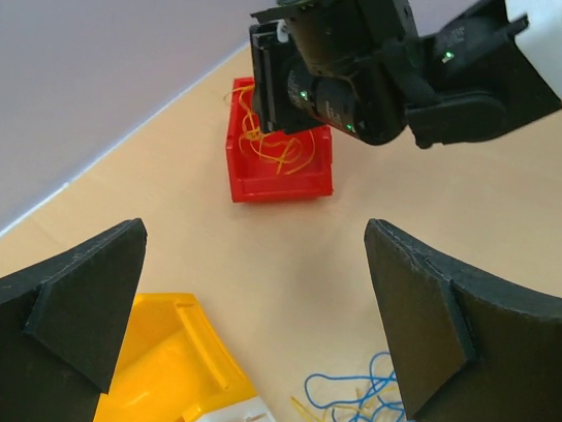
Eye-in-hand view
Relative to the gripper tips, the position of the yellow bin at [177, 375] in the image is lower.
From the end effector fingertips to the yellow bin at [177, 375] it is 29.7 cm.
